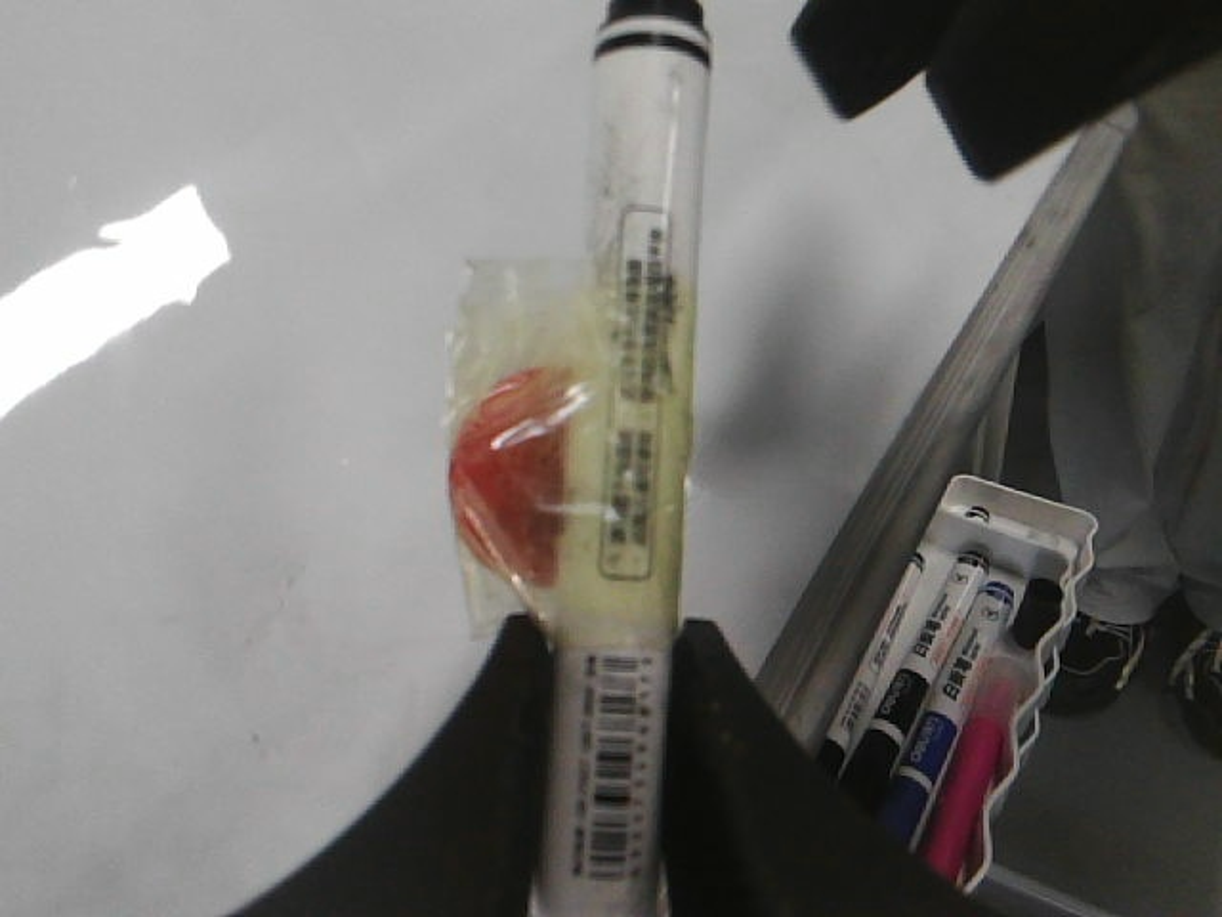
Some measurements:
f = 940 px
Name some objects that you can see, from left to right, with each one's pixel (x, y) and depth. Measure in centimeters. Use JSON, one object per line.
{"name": "blue marker", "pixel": [902, 812], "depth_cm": 38.7}
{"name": "red marker", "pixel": [974, 765], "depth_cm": 39.6}

